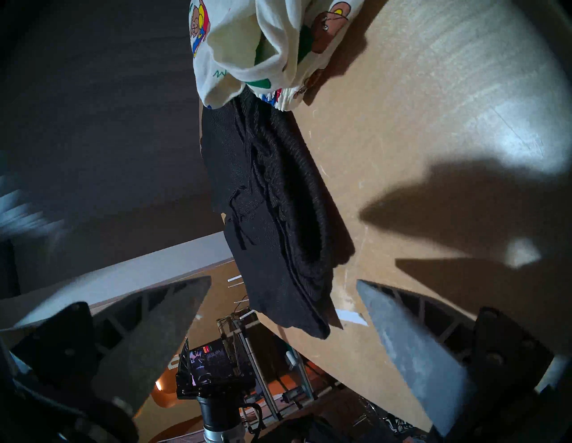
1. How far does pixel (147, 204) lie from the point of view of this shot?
Roughly 2.01 metres.
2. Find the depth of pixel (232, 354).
It's roughly 1.64 metres from the lens.
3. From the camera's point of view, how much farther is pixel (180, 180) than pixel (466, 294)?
Around 1.75 metres deeper.
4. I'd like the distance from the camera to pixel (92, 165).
Estimated at 1.21 metres.
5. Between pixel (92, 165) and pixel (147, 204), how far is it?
Estimated: 0.83 metres.
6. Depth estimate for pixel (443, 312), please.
I'd say 0.07 metres.
